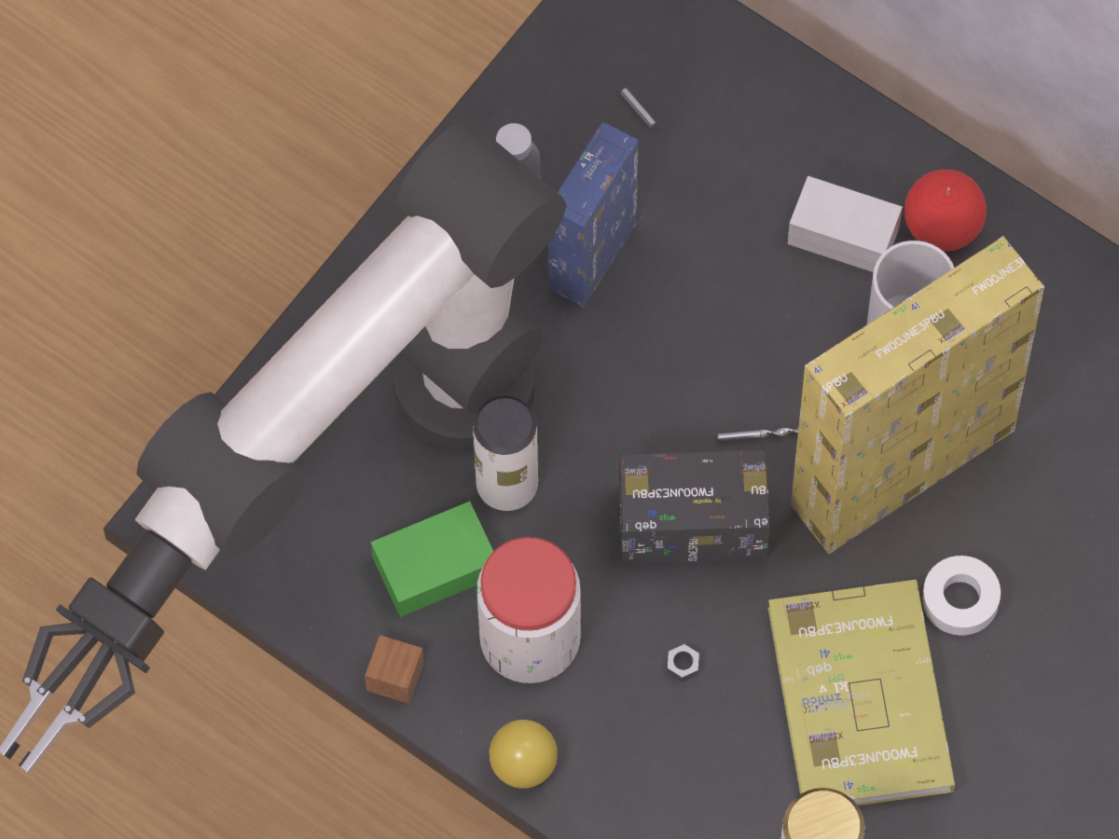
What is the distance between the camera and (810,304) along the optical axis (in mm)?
4195

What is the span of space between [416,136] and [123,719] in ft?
2.313

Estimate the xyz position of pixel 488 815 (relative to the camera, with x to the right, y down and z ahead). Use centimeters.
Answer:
(-7.0, 39.0, 475.9)

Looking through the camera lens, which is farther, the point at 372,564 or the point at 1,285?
the point at 1,285

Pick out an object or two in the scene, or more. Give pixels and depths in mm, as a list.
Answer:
- can (505, 453): 4001 mm
- box (594, 213): 4057 mm

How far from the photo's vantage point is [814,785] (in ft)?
13.134

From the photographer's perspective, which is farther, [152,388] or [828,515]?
[152,388]

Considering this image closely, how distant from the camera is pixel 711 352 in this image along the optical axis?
13.707 feet

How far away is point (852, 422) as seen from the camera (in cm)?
385.2

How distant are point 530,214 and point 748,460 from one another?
353mm

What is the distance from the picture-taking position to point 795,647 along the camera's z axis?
4051 mm

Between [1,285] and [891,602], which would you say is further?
[1,285]

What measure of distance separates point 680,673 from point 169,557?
1.481 feet

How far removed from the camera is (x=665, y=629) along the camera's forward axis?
4078mm

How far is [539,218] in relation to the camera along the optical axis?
3852 millimetres

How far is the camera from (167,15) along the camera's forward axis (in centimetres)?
510.9

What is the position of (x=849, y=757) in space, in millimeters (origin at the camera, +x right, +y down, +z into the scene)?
(242, 281, 4013)

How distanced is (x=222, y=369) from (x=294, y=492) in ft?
3.322
